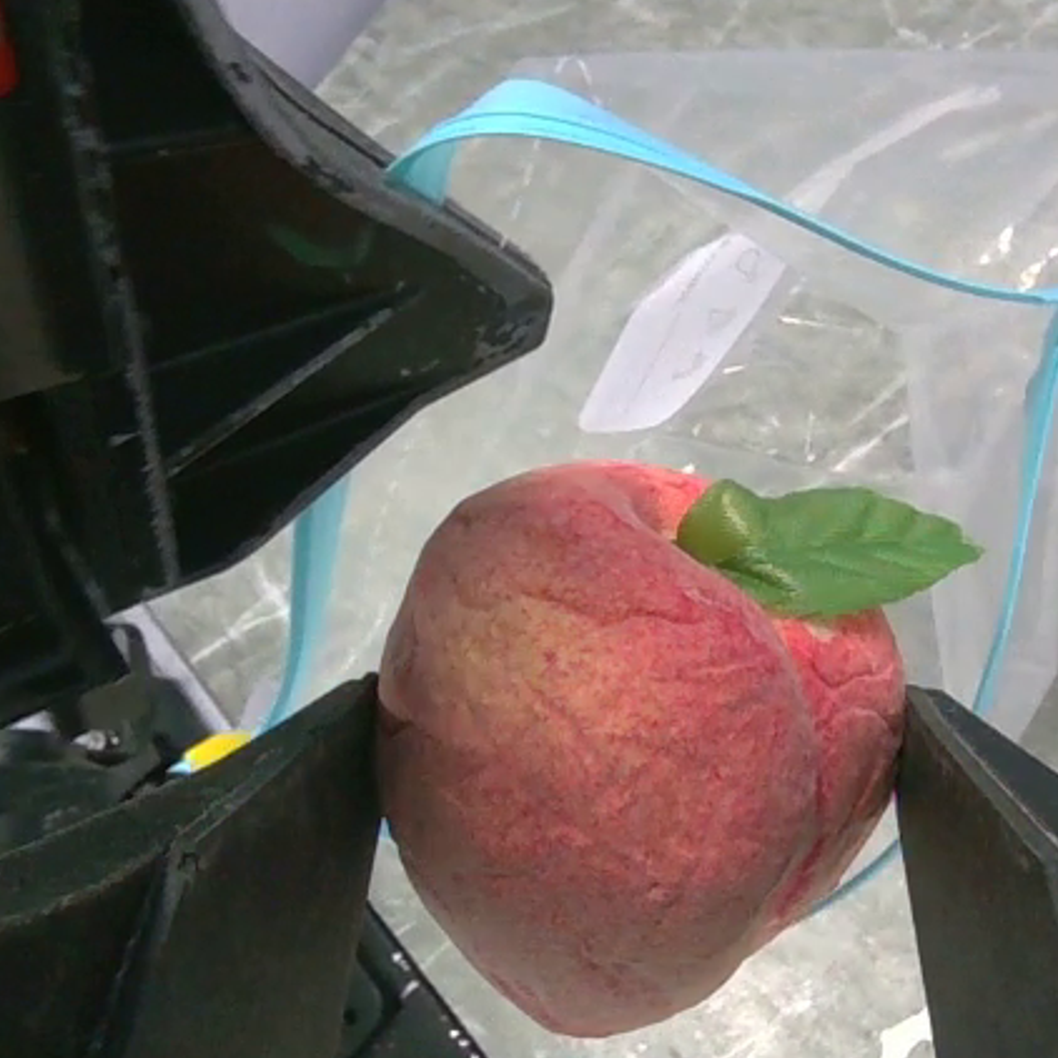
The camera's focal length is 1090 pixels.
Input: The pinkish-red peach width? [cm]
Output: 6.1
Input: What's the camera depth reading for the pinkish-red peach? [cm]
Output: 11.3
